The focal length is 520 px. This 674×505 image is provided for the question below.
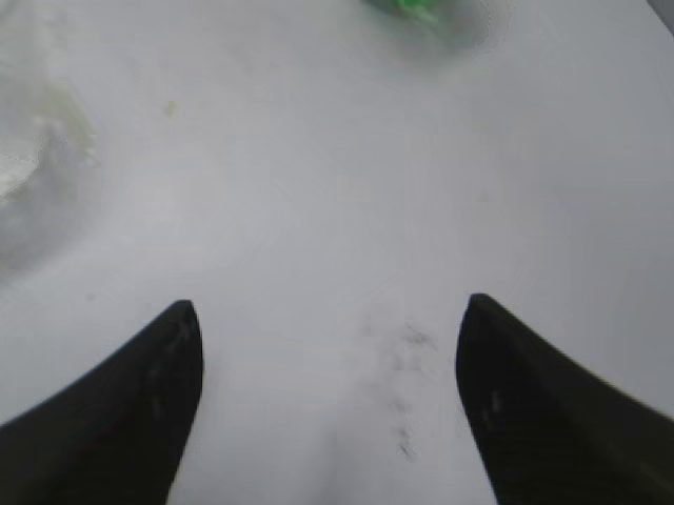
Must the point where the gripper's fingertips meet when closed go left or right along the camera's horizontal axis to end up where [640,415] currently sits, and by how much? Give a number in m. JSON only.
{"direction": "right", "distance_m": 0.044}

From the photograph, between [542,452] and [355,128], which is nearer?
[542,452]

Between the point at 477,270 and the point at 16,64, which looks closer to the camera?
the point at 16,64

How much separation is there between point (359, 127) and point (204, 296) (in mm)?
98

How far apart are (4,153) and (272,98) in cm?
9.8

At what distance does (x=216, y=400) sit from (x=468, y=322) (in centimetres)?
10.5

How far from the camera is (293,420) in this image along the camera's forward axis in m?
0.190

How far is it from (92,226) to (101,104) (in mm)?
46

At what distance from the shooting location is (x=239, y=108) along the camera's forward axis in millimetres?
209

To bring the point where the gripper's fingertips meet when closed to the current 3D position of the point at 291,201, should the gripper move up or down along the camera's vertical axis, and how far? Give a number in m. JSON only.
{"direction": "up", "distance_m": 0.038}

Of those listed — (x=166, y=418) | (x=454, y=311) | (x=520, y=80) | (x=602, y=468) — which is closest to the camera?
(x=602, y=468)

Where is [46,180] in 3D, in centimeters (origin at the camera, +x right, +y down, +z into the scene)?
(-10.1, -1.8, 17.9)

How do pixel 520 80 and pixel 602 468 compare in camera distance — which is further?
pixel 520 80

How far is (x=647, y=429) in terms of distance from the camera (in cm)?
7.1

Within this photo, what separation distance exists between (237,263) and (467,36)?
16.2cm

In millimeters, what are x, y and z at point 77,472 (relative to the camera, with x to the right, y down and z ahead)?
(-31, 28, 61)

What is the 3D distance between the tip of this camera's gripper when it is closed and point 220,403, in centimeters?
8.2

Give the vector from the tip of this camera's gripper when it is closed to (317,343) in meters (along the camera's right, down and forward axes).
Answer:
(-0.007, 0.017, 0.078)

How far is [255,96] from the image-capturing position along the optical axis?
0.698 feet

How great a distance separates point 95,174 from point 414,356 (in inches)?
5.52

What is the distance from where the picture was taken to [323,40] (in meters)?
0.230

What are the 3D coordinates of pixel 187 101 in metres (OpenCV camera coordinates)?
(-0.059, -0.052, 0.203)

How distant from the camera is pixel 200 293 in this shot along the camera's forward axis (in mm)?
188

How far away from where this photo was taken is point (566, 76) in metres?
0.275

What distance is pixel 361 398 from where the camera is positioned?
0.201 m

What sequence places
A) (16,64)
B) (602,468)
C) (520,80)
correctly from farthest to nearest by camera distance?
1. (520,80)
2. (16,64)
3. (602,468)

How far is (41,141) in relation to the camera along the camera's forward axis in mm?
181
